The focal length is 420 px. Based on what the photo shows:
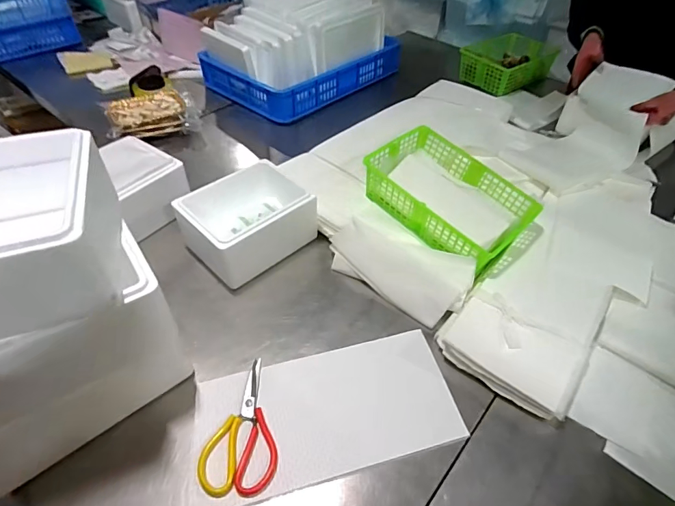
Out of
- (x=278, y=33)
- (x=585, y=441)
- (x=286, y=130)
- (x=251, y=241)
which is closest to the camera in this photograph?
(x=585, y=441)

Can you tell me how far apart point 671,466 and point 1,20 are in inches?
83.86

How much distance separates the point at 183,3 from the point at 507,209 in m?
1.41

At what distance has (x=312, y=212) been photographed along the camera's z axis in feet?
2.87

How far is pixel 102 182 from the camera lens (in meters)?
0.57

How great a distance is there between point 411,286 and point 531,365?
24.8 centimetres

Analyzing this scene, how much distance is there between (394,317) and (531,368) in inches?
9.74

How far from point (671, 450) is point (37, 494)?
90.0 cm

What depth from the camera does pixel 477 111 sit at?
3.947 feet

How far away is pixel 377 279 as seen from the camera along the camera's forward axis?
2.720ft

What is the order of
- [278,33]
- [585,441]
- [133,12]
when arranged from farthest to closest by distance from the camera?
[133,12], [278,33], [585,441]

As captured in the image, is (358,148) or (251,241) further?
(358,148)

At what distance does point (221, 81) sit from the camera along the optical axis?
131.6 centimetres

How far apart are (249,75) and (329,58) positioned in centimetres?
23.5

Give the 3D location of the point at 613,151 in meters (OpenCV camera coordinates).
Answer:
(0.678, -0.250, 0.994)

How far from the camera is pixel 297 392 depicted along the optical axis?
0.69m

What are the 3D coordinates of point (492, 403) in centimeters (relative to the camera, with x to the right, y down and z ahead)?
(25.1, 24.4, 66.7)

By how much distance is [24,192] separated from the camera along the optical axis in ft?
2.31

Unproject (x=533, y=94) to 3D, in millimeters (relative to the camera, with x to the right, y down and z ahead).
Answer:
(678, -546, 1412)

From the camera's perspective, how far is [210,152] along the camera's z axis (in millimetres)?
1170

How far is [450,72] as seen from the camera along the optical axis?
6.207ft

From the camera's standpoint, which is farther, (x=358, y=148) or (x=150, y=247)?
(x=358, y=148)

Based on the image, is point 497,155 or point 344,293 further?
point 497,155
